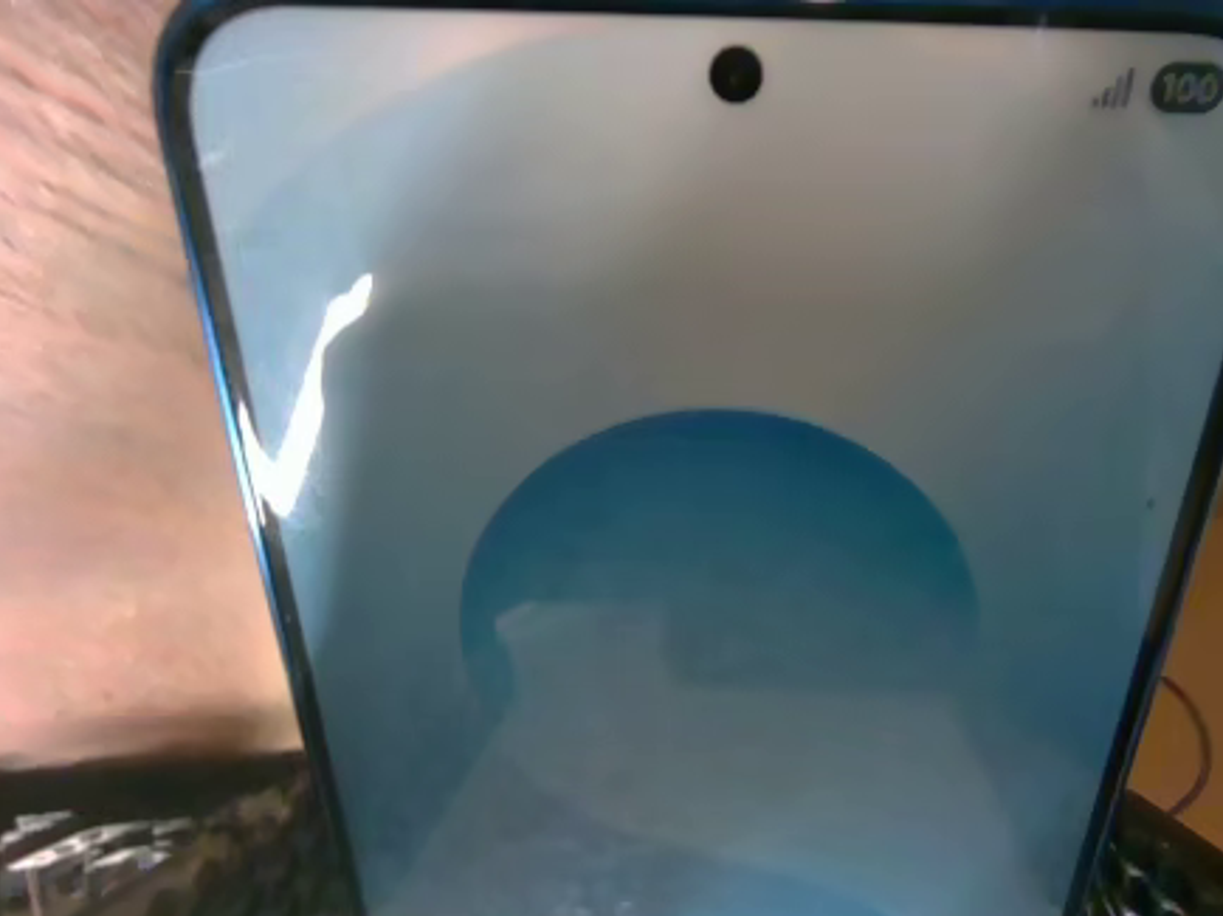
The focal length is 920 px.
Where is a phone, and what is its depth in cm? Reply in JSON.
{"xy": [736, 300], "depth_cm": 6.4}
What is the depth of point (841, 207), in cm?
6.2
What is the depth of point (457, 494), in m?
0.071
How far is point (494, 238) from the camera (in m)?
0.063
